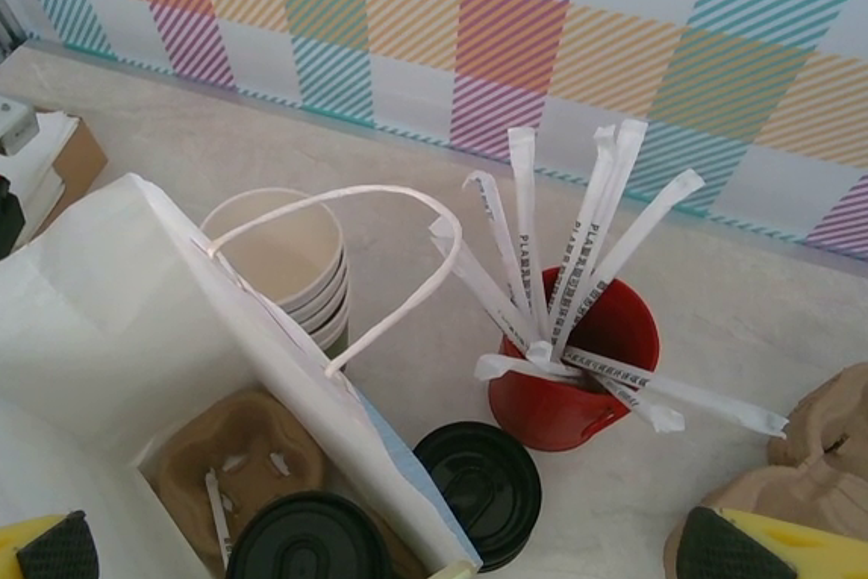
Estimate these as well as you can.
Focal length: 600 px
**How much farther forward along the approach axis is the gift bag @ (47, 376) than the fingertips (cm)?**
For the fingertips to be even with the gift bag @ (47, 376), the arm must advance 18.3 centimetres.

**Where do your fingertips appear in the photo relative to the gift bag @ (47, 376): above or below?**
In the photo, the fingertips are below the gift bag @ (47, 376).

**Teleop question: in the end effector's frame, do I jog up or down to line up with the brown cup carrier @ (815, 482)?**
To aim directly at the brown cup carrier @ (815, 482), the end effector must shift, in its own frame, down.

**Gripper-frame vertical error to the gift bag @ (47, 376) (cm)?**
For the arm to point straight at the gift bag @ (47, 376), its up/down shift in the gripper's own frame is 8.4 centimetres down.

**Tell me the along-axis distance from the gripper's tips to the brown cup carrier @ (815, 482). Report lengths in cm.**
Projected onto the approach axis, the distance from the fingertips to the brown cup carrier @ (815, 482) comes to 21.1 centimetres.

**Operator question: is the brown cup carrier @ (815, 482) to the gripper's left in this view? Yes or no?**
no

